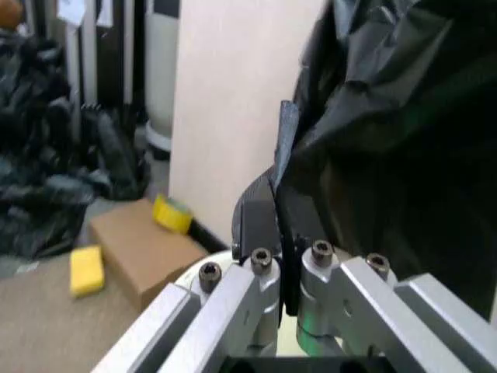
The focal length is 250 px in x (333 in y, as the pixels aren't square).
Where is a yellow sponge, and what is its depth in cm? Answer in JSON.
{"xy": [87, 268], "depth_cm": 59.0}
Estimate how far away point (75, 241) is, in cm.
69.0
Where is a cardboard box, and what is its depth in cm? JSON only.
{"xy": [147, 256], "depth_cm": 63.7}
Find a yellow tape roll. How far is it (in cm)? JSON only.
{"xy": [173, 215], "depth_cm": 73.1}
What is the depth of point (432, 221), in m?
0.381
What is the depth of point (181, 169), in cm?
83.1
